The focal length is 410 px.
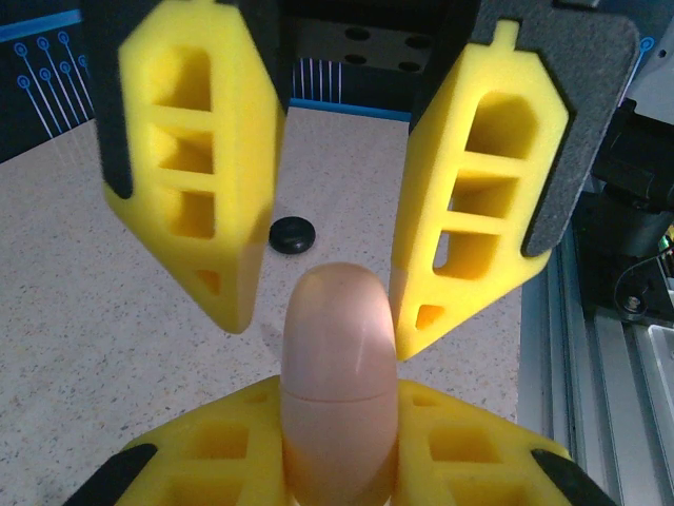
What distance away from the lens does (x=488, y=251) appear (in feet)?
0.255

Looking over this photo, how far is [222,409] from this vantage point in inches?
2.81

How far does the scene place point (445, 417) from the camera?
69 mm

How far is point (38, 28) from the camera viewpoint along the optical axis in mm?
598

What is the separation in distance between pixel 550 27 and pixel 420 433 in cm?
6.5

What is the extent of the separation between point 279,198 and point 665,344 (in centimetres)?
40.4

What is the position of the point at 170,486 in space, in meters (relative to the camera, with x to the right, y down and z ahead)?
(-0.022, 0.031, 0.054)

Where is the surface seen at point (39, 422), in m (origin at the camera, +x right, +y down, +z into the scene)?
(-0.209, 0.119, 0.285)

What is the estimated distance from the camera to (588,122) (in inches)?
2.57

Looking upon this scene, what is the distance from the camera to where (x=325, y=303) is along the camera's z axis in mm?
66

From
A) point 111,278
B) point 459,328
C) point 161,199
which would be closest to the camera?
point 161,199

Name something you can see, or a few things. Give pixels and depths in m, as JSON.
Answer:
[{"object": "closed pink charging case", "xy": [337, 328], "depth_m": 0.064}]

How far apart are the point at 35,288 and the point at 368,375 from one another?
438 millimetres

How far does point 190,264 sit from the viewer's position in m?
0.080

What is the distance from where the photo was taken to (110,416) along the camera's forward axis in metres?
0.288

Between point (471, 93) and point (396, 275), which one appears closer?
point (471, 93)

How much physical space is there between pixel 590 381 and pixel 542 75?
314mm

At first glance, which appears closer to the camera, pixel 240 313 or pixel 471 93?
pixel 471 93
